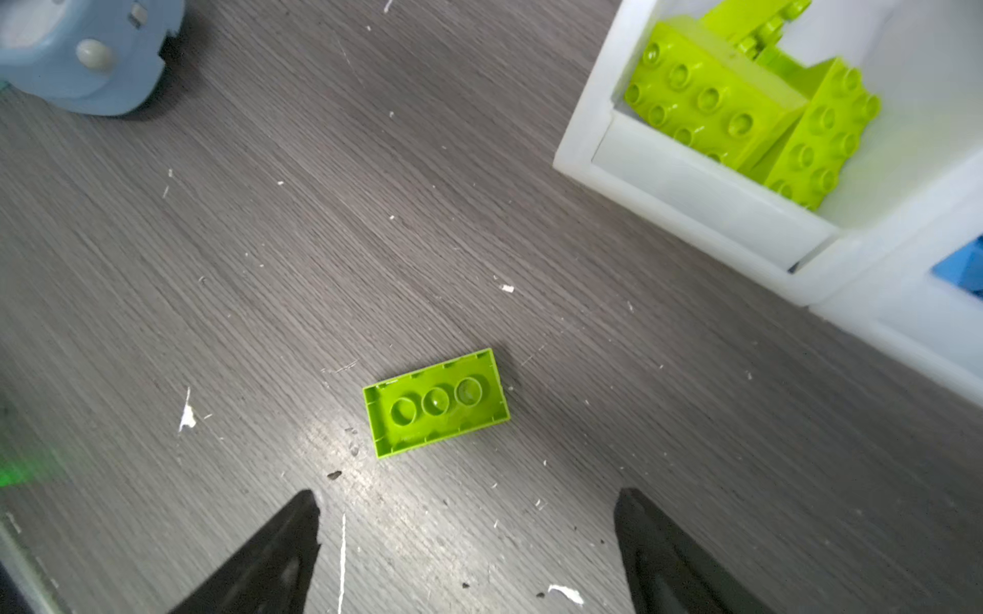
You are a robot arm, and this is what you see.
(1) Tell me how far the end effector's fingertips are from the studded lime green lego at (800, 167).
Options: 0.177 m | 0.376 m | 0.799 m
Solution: 0.177 m
